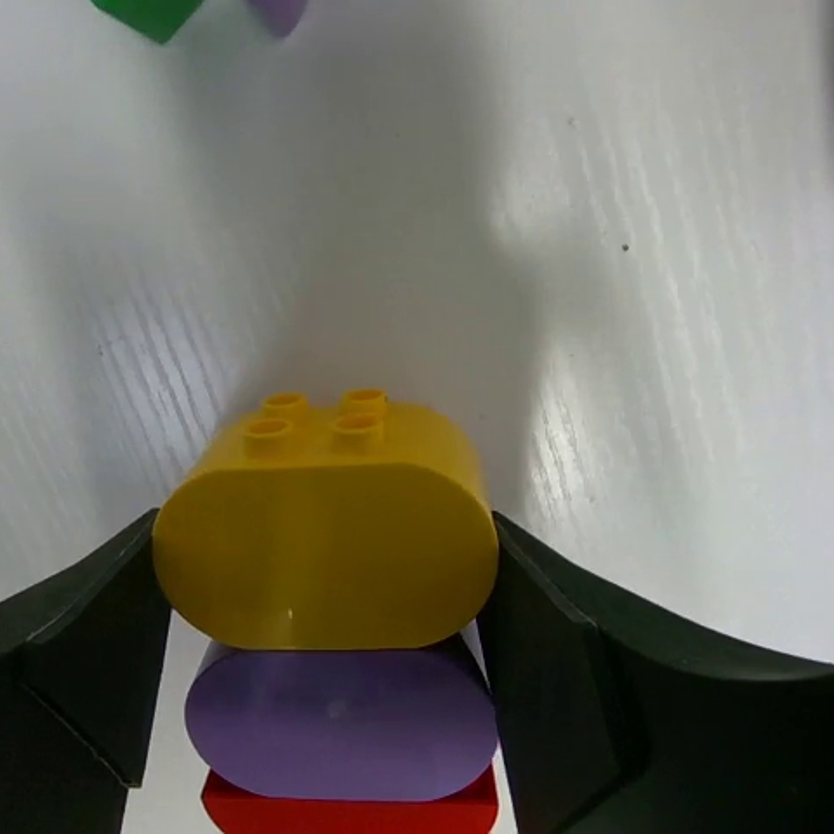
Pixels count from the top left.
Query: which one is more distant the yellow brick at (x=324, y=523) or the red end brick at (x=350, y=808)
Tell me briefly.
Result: The red end brick lies farther out.
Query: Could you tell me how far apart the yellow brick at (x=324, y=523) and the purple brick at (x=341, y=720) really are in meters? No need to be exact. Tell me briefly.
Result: I'd say 0.04 m.
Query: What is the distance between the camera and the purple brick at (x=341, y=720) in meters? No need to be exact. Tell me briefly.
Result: Roughly 0.13 m from the viewpoint.
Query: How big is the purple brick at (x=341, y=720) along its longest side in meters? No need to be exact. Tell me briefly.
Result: Estimated 0.06 m.
